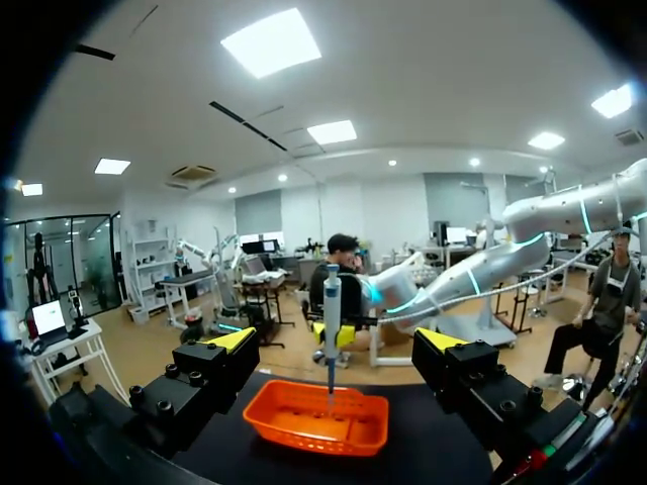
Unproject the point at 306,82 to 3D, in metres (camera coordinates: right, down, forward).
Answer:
(-0.253, -1.594, 1.524)

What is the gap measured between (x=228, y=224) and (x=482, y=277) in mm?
6437

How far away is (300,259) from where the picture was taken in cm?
440.9

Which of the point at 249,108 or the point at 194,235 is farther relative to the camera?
the point at 194,235

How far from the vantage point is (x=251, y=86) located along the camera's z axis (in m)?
1.418

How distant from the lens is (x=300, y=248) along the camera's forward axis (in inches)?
176.34

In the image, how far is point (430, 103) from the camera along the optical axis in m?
1.869

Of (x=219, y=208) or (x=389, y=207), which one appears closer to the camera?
(x=389, y=207)

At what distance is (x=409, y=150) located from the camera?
126.91 inches

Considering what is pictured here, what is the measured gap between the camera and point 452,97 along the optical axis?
1.654 metres

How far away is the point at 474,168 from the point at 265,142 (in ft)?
14.864

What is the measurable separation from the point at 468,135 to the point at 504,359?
3.156 metres

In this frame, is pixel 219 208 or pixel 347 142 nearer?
pixel 347 142

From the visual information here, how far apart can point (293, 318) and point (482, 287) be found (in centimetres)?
292.8

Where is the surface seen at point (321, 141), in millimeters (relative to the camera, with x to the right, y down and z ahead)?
(-181, -1678, 2933)

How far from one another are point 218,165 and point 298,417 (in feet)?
12.759

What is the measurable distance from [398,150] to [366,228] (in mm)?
2242

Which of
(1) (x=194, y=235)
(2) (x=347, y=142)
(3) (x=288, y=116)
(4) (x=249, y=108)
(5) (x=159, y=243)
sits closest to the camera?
(4) (x=249, y=108)

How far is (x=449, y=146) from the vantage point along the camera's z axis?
299.8 centimetres

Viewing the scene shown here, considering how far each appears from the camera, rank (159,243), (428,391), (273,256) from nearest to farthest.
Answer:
(428,391) → (159,243) → (273,256)

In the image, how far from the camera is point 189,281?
98.55 inches

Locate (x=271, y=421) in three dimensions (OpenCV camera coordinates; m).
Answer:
(-0.154, 0.416, 0.391)

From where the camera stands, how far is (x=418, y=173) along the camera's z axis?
4.736 meters
